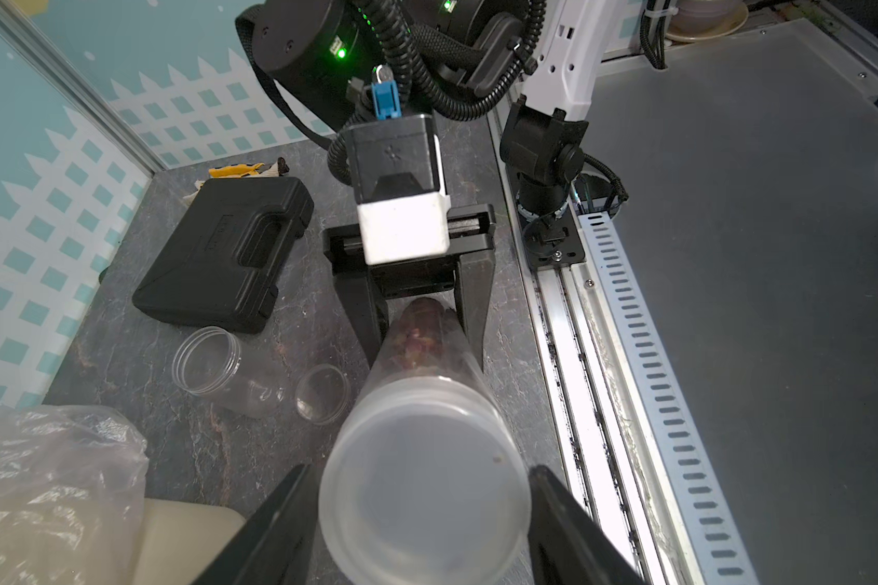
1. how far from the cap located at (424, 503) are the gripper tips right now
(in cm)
0.9 centimeters
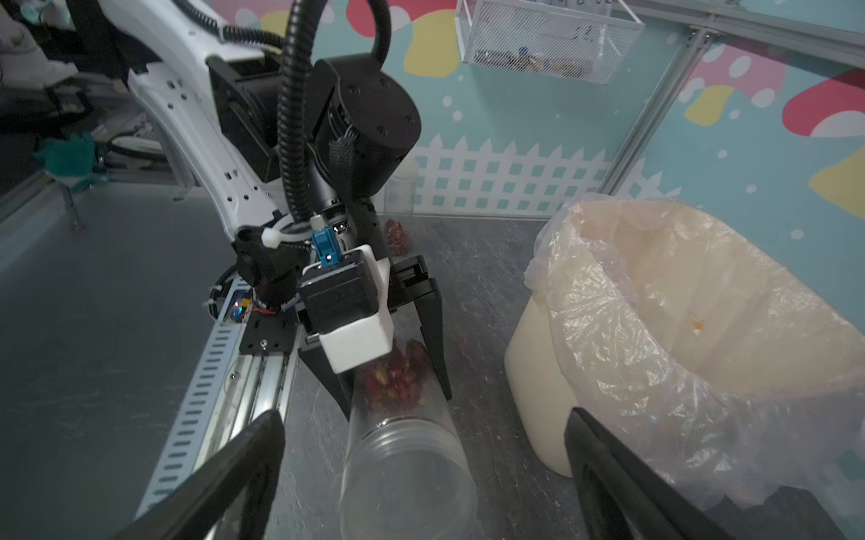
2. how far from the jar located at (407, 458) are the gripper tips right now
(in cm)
5.3 centimeters
